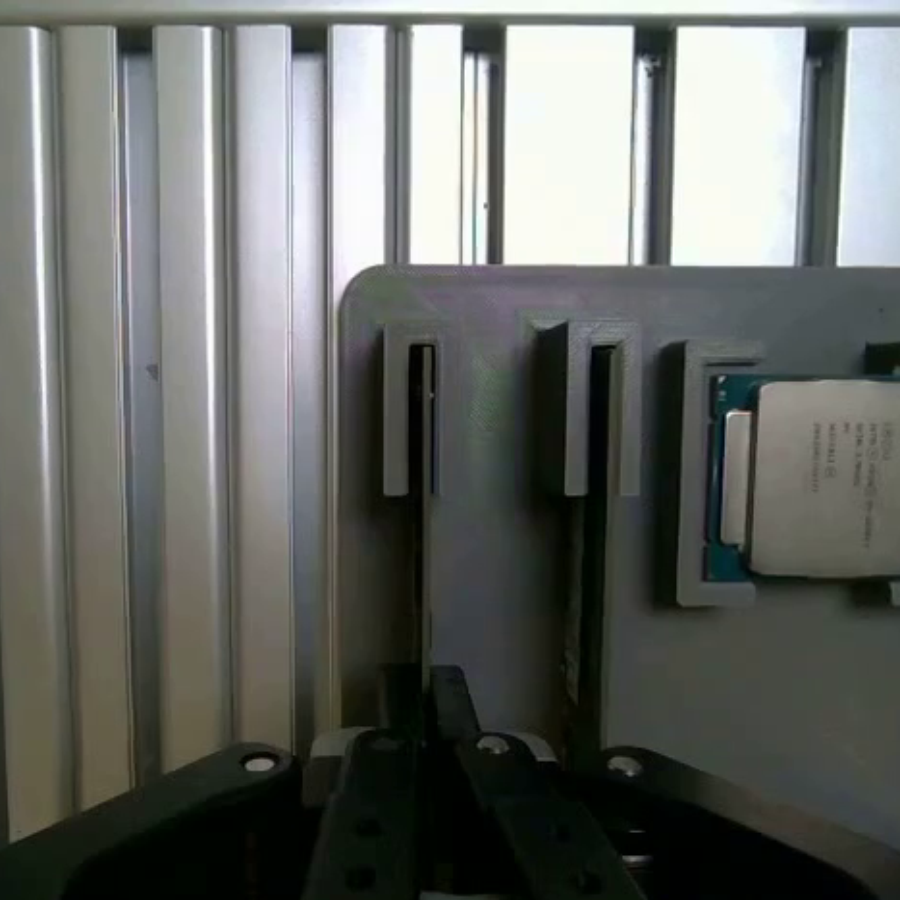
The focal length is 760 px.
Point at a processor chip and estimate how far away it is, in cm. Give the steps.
Pixel: (843, 444)
Endpoints: (834, 576), (844, 380)
Size in the image = √((844 - 834)² + (576 - 380)²) = 196 px
Actual size ≈ 4.2 cm
Depth = focal length · actual size / size in the image = 760 · 4.2 / 196 = 16.3 cm
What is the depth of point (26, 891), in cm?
7.4
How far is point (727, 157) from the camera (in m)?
0.18
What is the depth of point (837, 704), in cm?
17.7
